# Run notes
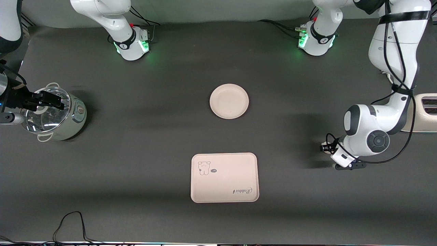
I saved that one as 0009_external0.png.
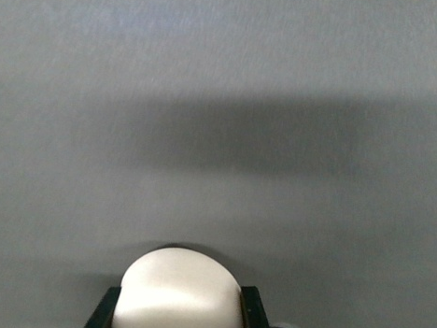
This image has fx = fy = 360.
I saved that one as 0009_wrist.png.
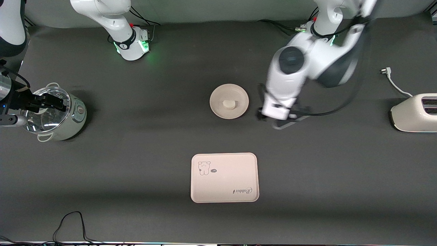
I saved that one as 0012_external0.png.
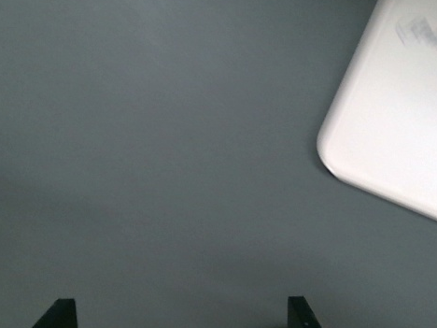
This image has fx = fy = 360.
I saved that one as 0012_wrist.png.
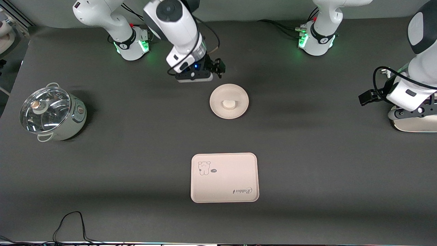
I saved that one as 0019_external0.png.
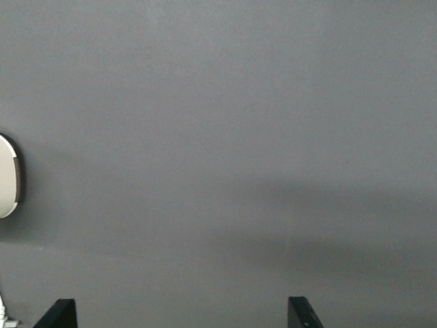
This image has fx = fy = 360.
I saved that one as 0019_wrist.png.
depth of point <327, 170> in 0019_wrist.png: 493 mm
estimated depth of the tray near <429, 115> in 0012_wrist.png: 393 mm
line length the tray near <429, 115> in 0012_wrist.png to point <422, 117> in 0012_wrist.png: 7 mm
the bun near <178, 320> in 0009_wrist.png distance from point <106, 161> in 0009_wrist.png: 69 mm
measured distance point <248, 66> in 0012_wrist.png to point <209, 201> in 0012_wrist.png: 156 mm
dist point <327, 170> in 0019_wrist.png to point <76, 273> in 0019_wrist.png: 415 mm
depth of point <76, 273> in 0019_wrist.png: 561 mm
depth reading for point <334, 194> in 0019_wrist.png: 499 mm
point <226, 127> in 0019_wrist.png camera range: 492 mm
